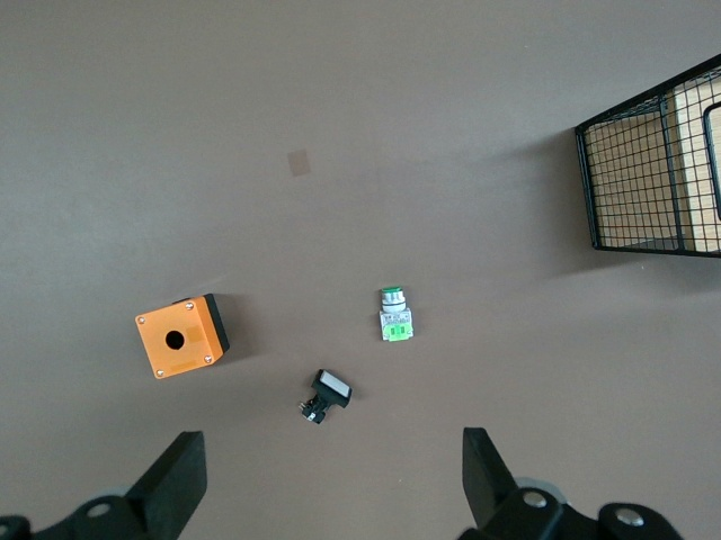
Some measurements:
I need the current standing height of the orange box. 63 millimeters.
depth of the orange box 492 millimeters.
